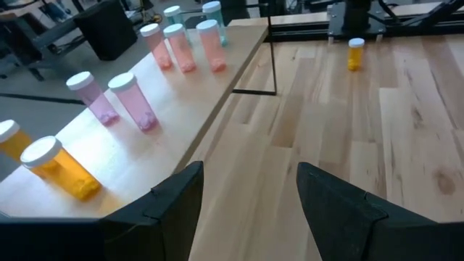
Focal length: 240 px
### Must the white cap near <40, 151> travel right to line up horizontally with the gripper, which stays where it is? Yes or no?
yes

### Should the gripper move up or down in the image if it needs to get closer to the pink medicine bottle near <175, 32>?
up

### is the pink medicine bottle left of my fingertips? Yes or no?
yes

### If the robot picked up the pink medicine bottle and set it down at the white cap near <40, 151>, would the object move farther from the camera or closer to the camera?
closer

